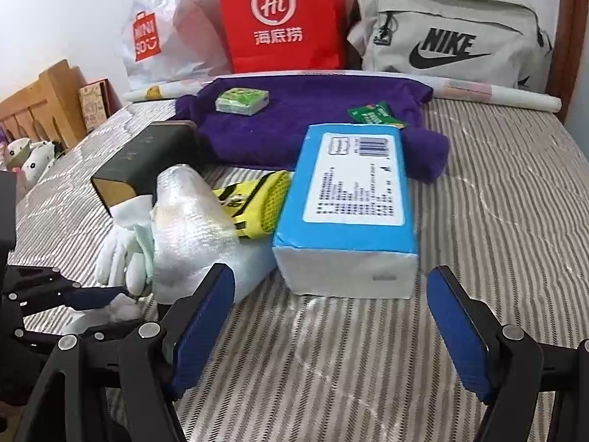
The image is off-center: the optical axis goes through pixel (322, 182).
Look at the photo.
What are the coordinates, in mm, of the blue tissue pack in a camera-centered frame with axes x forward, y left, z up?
(181, -9, -30)
